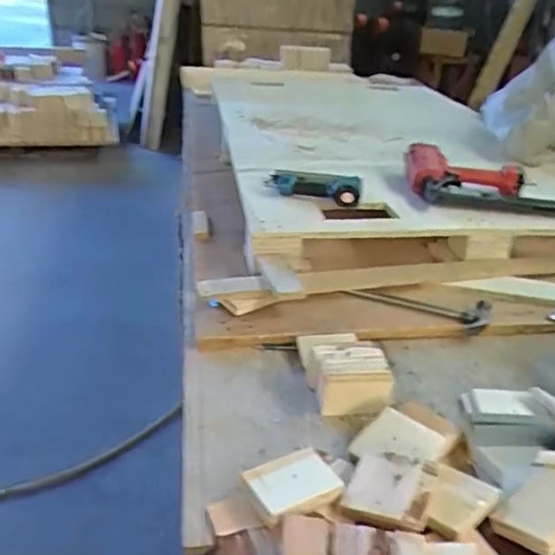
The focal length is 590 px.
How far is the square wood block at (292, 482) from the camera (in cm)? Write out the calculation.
Opposite edges: (253, 506), (336, 473)
Actual span ≈ 9.6 cm
Span in the image = √((336 − 253)² + (506 − 473)²) = 89 px
Distance = focal length × actual span / span in the image = 590 × 9.6 / 89 = 63.6 cm
